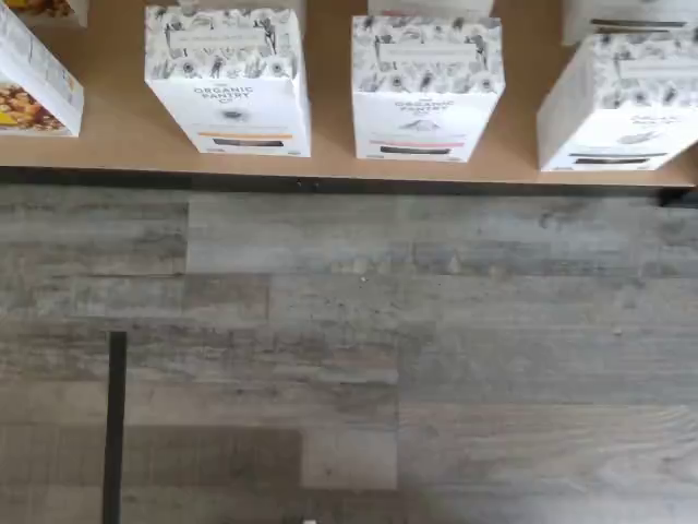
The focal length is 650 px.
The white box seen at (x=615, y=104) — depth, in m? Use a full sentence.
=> The estimated depth of the white box seen at (x=615, y=104) from the camera is 0.522 meters.
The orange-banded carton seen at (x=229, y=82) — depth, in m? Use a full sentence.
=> The estimated depth of the orange-banded carton seen at (x=229, y=82) from the camera is 0.533 meters.
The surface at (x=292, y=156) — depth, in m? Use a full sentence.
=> The estimated depth of the surface at (x=292, y=156) from the camera is 0.707 meters.
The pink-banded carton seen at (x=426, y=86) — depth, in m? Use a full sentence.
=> The estimated depth of the pink-banded carton seen at (x=426, y=86) from the camera is 0.527 meters.
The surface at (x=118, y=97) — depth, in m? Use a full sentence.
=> The estimated depth of the surface at (x=118, y=97) from the camera is 0.717 meters.
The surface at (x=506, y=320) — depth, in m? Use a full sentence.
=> The estimated depth of the surface at (x=506, y=320) from the camera is 0.748 meters.
